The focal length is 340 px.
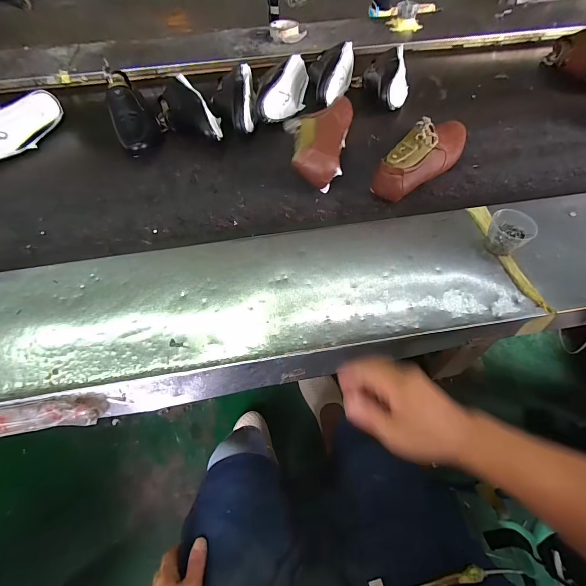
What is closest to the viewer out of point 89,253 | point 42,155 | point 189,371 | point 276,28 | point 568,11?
point 189,371

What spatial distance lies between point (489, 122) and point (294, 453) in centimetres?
102.1

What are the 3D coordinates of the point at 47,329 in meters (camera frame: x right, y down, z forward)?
(-0.354, 0.053, 0.484)

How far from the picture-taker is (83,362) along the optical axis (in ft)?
1.507

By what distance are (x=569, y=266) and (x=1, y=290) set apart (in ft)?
2.961

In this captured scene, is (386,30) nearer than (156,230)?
No

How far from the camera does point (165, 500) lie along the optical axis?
97.1 centimetres

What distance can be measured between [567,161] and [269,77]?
0.722 metres

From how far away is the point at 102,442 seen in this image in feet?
3.484

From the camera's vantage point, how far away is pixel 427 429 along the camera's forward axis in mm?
332

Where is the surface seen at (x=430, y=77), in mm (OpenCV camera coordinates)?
(379, -594, 922)

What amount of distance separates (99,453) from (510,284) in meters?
1.202

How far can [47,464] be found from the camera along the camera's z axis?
1029 mm

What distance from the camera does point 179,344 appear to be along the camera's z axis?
0.464 metres

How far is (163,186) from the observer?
70.6cm

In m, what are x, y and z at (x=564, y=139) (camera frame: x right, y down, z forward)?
(0.629, -0.355, 0.777)

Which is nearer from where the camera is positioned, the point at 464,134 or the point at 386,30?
the point at 464,134

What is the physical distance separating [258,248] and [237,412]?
28.13 inches

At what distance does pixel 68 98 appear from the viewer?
998mm

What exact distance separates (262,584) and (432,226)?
581mm

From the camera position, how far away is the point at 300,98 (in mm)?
894

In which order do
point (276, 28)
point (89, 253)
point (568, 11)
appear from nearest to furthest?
point (89, 253)
point (276, 28)
point (568, 11)

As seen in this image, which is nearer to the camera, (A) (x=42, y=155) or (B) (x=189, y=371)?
(B) (x=189, y=371)
